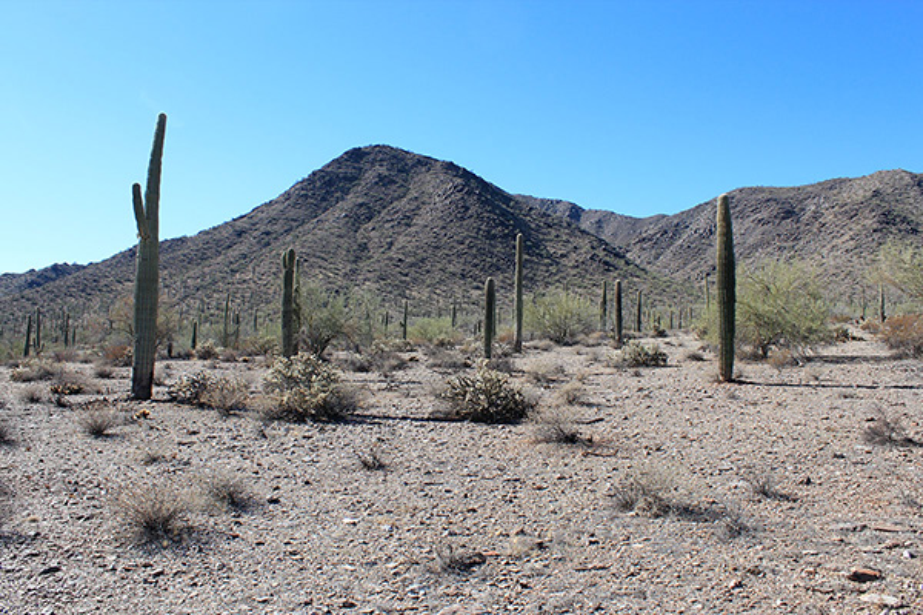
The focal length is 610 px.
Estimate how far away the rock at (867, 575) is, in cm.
410.5
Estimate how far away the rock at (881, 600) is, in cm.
377.7
